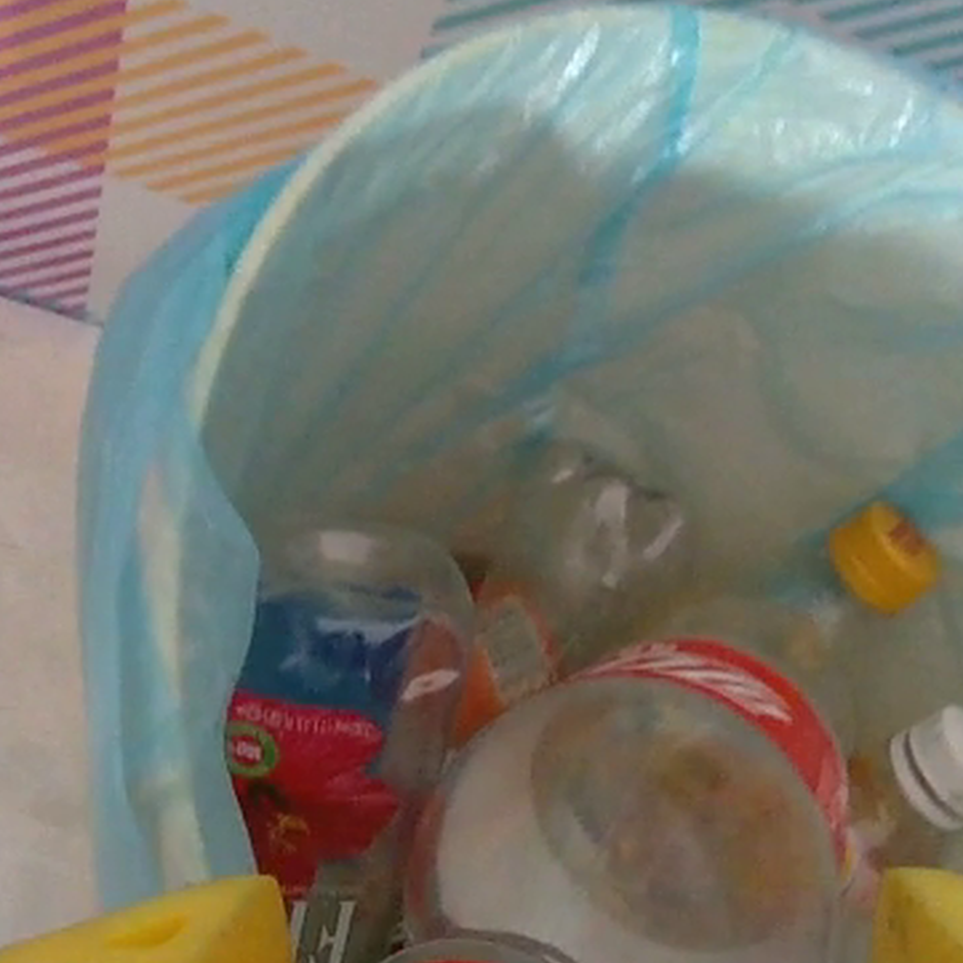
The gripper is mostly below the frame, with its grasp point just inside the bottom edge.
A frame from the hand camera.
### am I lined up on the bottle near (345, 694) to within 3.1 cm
no

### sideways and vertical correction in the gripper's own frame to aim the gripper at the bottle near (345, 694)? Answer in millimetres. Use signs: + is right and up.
(-46, -51)

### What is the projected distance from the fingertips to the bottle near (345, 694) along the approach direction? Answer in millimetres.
108

